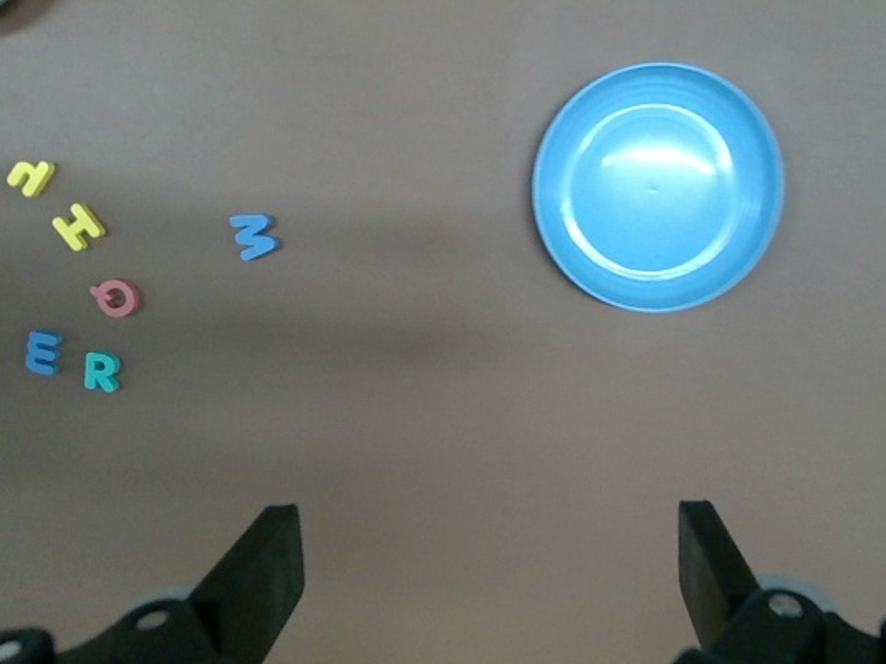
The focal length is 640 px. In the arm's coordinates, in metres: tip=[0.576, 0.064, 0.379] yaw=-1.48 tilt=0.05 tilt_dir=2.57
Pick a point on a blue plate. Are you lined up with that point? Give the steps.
Blue plate: at (658, 187)
Going straight down, the gripper lands at: (530, 276)
Offset right in the picture ≈ 0.107 m
Offset up in the picture ≈ 0.074 m
Picture right, in the arm's axes = (cos(yaw), sin(yaw)) = (cos(-1.48), sin(-1.48)) = (0.091, -0.996)
Picture up, in the arm's axes = (-sin(yaw), cos(yaw)) = (0.996, 0.091)
Move = offset right × picture right + offset up × picture up = 0.107 × (0.091, -0.996) + 0.074 × (0.996, 0.091) = (0.083, -0.100) m
Goal = tip + move = (0.576, 0.064) + (0.083, -0.100) = (0.659, -0.036) m
Distance to move = √(0.083² + (-0.100)²) = 0.130 m
Lined up (within 0.02 m)? 0.130 ≥ 0.02, so no
